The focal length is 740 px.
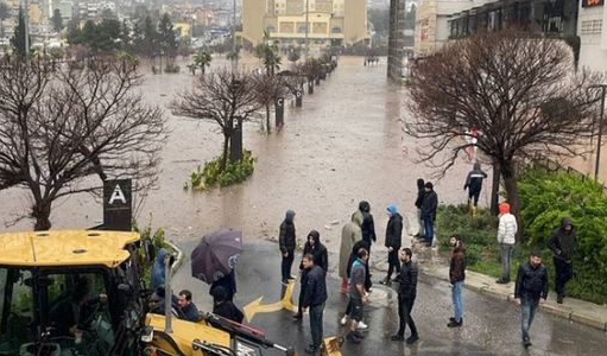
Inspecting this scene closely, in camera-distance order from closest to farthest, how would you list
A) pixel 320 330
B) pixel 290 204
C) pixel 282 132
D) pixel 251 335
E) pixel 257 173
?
pixel 251 335, pixel 320 330, pixel 290 204, pixel 257 173, pixel 282 132

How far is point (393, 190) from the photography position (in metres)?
21.1

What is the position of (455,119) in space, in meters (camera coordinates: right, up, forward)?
(3.33, 1.29, 16.19)

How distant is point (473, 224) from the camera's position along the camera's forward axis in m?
16.5

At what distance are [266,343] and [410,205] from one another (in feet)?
40.1

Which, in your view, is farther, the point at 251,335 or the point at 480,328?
the point at 480,328

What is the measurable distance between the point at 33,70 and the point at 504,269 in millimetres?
9765

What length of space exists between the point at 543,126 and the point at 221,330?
32.0 feet

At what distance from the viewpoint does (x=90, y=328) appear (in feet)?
20.1

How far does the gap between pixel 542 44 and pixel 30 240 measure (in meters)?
16.6

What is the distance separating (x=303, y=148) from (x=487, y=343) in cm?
1896

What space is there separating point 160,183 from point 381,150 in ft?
34.5

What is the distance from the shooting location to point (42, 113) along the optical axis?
43.6 ft

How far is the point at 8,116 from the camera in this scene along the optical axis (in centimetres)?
1267

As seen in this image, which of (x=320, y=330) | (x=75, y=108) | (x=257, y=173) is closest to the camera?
(x=320, y=330)

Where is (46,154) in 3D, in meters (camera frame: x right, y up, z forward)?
(-4.24, 0.38, 12.07)

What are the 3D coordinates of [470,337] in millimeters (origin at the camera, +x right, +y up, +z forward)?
(2374, -2265, 10505)

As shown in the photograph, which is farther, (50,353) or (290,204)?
(290,204)

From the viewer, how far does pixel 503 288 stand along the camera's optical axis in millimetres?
12423

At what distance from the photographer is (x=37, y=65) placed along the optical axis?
15112 mm

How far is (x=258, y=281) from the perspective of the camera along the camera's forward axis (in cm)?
1289

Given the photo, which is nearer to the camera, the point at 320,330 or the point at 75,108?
the point at 320,330

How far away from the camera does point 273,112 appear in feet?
132
